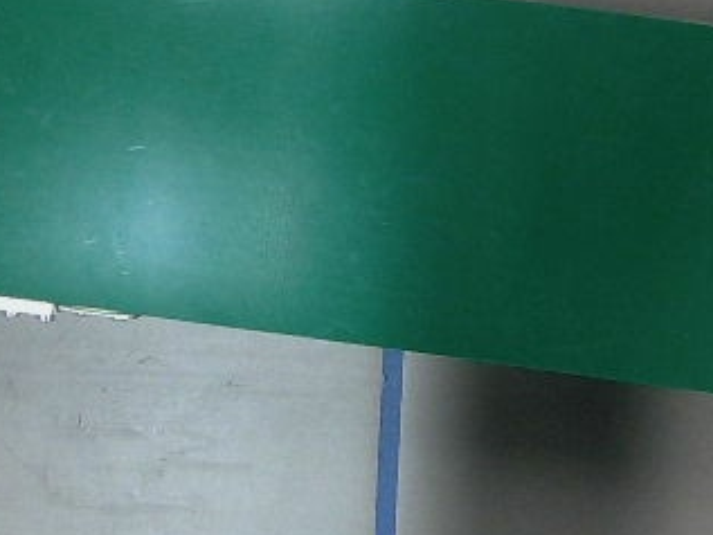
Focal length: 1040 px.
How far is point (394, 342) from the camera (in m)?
0.432
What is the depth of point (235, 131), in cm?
42.8
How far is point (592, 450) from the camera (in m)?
0.504
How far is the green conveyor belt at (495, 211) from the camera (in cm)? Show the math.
True span ~ 14.7 cm
Endpoints: (476, 358), (523, 4)
Span in pixels = sqrt((523 - 476)**2 + (358 - 4)**2) = 357 px
Depth = focal length * true span / span in pixels = 1040 * 14.7 / 357 = 42.8 cm
